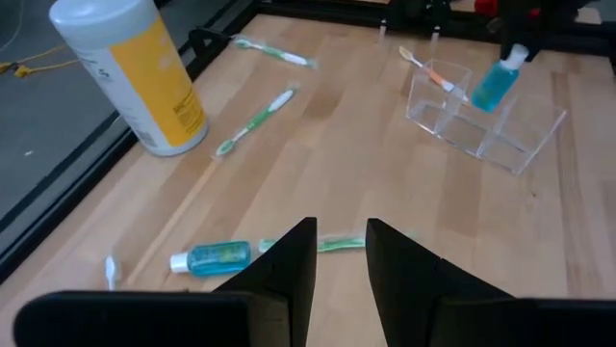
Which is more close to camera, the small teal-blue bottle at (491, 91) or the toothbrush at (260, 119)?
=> The small teal-blue bottle
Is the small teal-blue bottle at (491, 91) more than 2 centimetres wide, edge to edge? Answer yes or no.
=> Yes
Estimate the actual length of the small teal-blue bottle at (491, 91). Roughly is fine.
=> 9 centimetres
